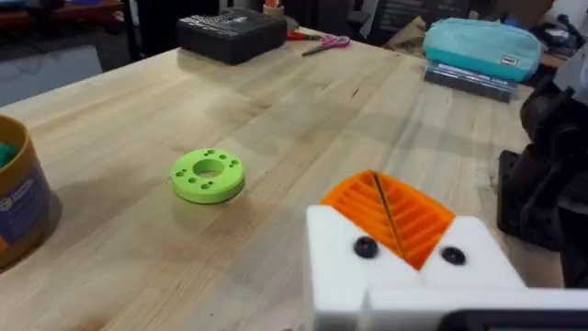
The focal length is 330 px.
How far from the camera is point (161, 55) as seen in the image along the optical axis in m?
0.72

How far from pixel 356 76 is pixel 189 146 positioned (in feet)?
1.43

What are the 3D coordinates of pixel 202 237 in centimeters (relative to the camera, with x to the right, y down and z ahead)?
(-9.3, 7.2, 35.2)

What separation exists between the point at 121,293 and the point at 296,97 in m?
0.45

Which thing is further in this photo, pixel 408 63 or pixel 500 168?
pixel 408 63

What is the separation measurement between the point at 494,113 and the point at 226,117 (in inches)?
20.81

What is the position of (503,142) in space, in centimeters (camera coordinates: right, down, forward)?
(36.9, -4.6, 58.1)

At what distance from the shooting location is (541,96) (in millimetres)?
374

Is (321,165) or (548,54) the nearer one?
(321,165)

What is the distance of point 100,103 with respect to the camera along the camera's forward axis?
0.54 m

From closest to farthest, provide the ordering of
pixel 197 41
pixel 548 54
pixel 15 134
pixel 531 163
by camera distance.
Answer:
pixel 15 134 < pixel 531 163 < pixel 197 41 < pixel 548 54

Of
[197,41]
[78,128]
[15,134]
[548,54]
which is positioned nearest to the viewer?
[15,134]

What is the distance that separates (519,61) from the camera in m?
0.71

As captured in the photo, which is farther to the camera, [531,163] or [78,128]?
[78,128]

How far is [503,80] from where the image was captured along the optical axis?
736 millimetres

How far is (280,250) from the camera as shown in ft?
1.14

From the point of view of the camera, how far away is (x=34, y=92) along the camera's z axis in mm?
1309

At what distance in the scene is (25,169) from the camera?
0.928 feet

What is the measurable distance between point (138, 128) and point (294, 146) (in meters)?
0.23

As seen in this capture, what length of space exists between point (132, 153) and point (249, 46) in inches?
15.86

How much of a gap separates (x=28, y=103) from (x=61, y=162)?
7.08 inches

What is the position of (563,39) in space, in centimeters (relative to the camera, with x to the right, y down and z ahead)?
(111.6, -53.2, 137.2)

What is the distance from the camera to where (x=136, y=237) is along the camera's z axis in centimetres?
34.3
